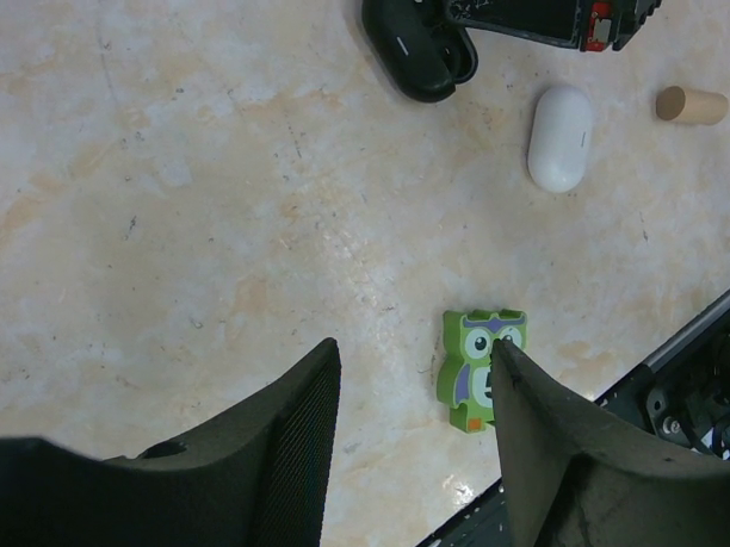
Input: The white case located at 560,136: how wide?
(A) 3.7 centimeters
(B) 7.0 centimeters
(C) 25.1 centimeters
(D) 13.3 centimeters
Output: A
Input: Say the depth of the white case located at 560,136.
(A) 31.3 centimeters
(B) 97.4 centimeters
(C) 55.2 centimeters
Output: A
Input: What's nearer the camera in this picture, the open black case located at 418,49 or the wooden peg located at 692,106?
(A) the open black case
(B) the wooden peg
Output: A
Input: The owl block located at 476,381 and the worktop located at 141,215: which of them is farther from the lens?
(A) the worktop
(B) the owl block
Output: B
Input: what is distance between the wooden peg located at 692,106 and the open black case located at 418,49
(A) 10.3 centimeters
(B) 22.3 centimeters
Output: B
